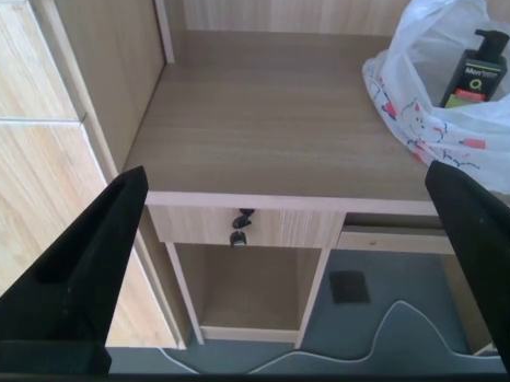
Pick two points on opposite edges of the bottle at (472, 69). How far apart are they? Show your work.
Physical size ≈ 6.5 cm
Endpoints: (458, 63), (499, 81)
Apparent size = √((499 - 458)² + (81 - 63)²) = 45 px
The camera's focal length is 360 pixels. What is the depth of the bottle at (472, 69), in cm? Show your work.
Distance = focal length × physical size / apparent size = 360 × 6.5 / 45 = 52.0 cm
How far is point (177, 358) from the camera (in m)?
1.023
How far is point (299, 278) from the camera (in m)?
0.979
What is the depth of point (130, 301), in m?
0.750
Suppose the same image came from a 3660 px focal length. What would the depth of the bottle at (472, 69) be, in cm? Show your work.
Distance = focal length × physical size / apparent size = 3660 × 6.5 / 45 = 528.7 cm
